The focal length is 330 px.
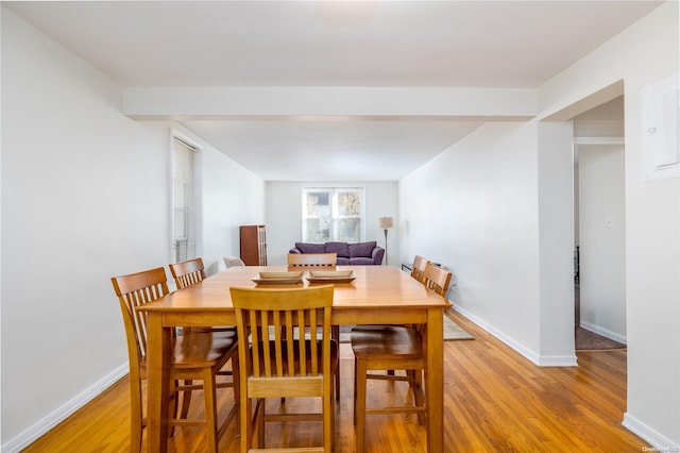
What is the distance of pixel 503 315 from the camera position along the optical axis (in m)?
3.44

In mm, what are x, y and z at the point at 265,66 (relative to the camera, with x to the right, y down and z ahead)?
(-542, -1157, 2408)

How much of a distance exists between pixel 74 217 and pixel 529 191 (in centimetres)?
351

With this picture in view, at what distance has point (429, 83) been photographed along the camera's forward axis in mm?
2736

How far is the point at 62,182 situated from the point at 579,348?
443cm

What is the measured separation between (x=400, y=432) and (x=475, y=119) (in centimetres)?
254

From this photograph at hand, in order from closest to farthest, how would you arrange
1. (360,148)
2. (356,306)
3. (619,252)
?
(356,306) < (619,252) < (360,148)

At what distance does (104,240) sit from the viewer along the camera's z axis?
246 cm

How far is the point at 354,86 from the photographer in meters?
2.78

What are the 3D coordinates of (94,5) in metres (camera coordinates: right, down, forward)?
(-1.28, -1.15, 1.73)

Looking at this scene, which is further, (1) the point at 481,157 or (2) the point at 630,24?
(1) the point at 481,157

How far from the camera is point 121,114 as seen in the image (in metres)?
2.70

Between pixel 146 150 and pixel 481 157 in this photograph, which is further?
pixel 481 157

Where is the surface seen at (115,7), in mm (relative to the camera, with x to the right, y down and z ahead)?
(-1177, -1143, 1743)

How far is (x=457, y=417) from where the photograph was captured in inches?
81.0

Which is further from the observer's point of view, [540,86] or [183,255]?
[183,255]

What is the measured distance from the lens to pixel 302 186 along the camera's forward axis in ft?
26.9

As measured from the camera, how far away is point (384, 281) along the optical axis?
7.17 ft

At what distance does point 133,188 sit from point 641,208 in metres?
3.57

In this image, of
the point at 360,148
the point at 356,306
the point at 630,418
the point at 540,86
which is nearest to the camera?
the point at 356,306

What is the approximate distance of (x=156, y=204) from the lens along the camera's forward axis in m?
3.12

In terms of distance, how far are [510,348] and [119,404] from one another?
3.28 metres

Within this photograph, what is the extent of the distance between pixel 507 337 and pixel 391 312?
236cm
